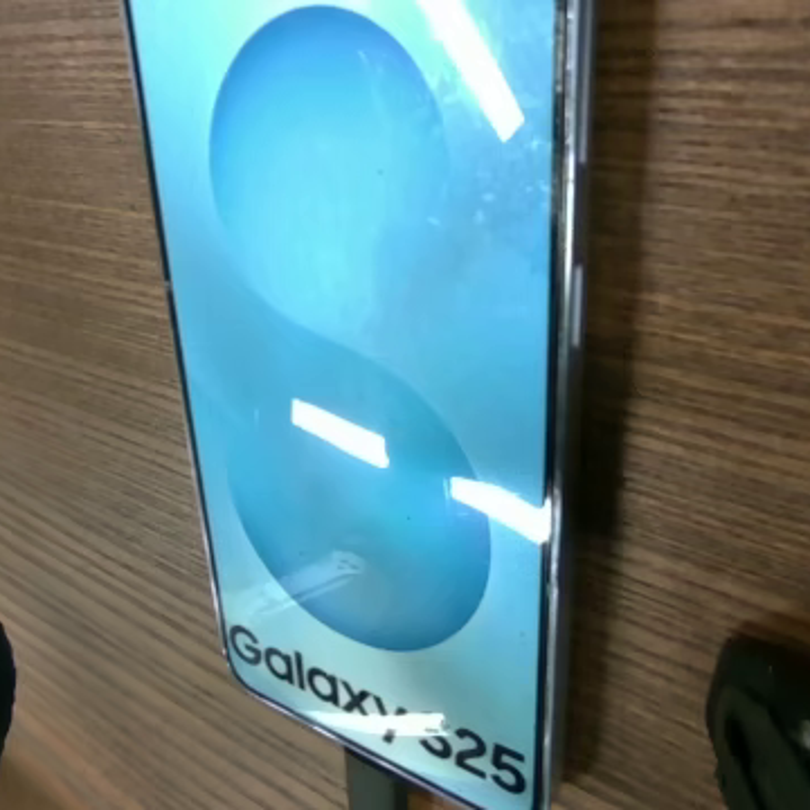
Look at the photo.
How far are the gripper fingertips from the phone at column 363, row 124? Report lengths in mm. Reply in plain English.
Answer:
70 mm from the fingertips.
